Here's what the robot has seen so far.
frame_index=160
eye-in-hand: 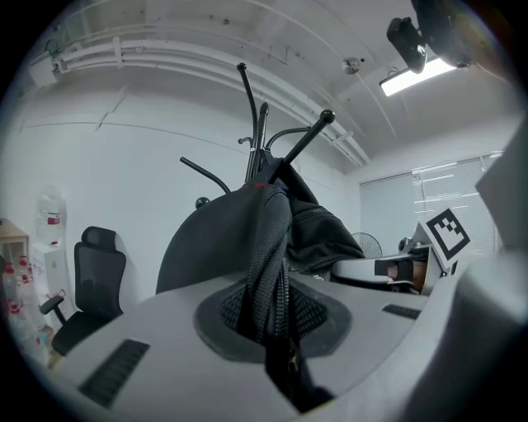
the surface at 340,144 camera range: 1.55 meters
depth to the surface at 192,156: 1.00 meters
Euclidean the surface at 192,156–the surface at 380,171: 2.71 meters
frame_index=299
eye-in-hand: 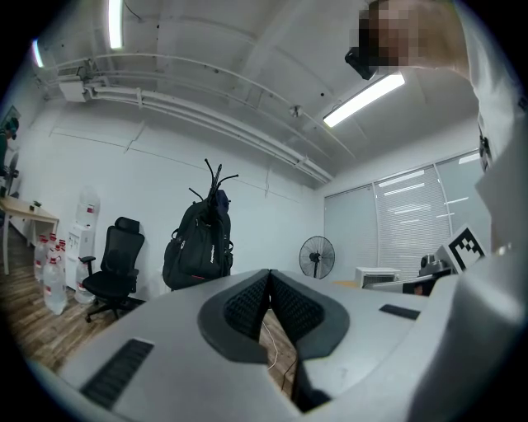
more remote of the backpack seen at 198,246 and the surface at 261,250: The surface at 261,250
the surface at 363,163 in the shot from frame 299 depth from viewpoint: 1.97 meters
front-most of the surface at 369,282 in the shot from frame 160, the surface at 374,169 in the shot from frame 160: The surface at 369,282 in the shot from frame 160
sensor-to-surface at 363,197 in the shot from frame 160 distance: 1.88 meters
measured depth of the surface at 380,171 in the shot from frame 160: 1.64 meters
